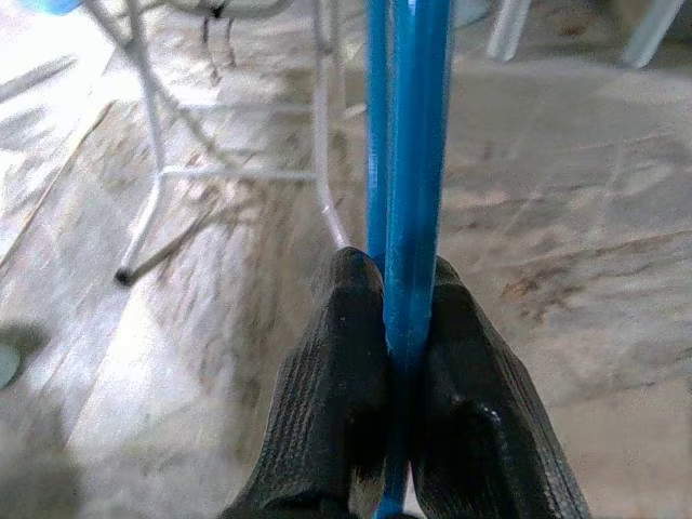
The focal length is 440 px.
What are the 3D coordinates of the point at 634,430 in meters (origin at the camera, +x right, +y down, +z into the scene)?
(0.515, 0.312, 0.780)

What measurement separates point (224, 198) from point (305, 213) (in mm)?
198

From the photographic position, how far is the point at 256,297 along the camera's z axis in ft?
2.94

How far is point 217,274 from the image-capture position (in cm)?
92.5

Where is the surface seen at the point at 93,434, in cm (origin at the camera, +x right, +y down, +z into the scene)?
(-43.4, 31.1, 76.3)

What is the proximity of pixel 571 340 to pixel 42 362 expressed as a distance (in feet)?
3.31

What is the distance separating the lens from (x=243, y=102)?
123.3cm

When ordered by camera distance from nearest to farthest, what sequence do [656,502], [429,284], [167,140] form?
[429,284] < [656,502] < [167,140]

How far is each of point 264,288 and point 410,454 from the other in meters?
0.86

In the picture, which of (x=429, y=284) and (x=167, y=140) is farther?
(x=167, y=140)

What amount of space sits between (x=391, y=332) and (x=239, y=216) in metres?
0.98

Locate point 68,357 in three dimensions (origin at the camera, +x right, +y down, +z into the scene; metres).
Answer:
(-0.520, 0.193, 0.831)

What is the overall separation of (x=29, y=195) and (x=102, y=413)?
1.933 feet

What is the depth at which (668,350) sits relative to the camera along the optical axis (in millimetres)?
854

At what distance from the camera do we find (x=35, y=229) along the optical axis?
98.9cm

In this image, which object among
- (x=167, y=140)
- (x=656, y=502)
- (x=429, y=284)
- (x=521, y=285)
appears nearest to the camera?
(x=429, y=284)

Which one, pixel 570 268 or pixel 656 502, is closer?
pixel 656 502

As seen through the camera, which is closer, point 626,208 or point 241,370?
point 241,370

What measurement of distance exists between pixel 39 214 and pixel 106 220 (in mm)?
160

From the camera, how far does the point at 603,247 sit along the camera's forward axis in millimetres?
976

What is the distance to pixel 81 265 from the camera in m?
0.94

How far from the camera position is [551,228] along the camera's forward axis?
1.00m

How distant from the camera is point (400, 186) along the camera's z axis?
0.06m
